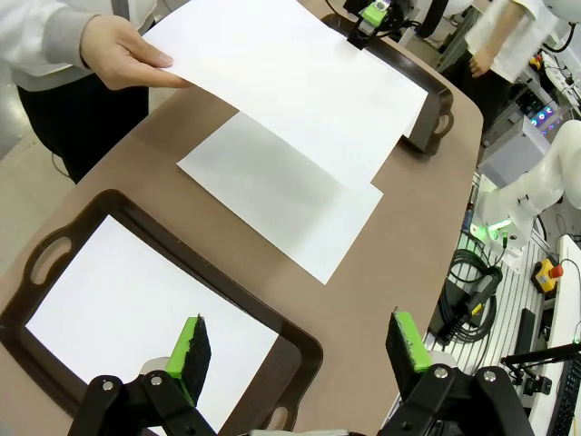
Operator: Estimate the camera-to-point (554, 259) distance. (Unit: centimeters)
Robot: 87.7 cm
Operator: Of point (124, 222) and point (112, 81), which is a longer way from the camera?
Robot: Point (124, 222)
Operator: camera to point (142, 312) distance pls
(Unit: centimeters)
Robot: 39.2 cm
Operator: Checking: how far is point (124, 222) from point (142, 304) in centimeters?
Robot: 12.1 cm
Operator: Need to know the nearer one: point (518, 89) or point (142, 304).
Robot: Point (142, 304)
